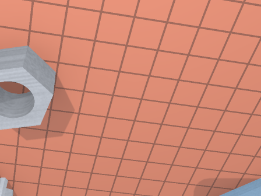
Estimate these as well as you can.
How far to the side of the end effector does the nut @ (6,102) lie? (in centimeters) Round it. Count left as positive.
+3
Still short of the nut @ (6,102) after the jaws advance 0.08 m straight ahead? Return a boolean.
False
